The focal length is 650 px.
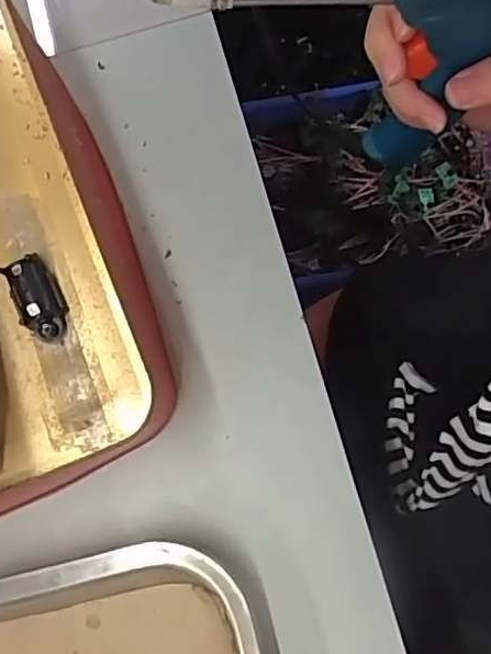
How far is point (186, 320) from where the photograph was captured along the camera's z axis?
1.076ft

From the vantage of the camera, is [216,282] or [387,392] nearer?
[216,282]

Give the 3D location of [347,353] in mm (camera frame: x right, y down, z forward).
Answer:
(74, 19, 484)

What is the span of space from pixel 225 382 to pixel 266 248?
7.2 centimetres

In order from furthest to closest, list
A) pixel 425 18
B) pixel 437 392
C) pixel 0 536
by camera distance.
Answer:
pixel 437 392 > pixel 0 536 > pixel 425 18

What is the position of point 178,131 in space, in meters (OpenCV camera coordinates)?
(-0.036, -0.107, 0.346)

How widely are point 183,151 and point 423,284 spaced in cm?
24.6

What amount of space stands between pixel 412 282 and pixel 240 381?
9.51 inches

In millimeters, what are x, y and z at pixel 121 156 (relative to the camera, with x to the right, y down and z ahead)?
(-67, -92, 342)

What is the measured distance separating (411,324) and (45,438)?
31.0 cm

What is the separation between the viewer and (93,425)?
261mm

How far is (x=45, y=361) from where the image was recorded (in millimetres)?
264

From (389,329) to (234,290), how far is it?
0.195 metres

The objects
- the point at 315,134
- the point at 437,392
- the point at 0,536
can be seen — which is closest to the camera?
the point at 0,536

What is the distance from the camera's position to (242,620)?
0.948ft

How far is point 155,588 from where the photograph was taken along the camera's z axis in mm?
306

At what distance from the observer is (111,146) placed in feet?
1.122

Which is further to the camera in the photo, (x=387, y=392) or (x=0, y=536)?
(x=387, y=392)

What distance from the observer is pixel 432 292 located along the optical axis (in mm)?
505

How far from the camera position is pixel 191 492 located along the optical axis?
1.045 ft

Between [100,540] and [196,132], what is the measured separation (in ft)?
0.699

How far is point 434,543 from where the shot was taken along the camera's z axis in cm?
44.4

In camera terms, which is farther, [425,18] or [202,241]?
[202,241]
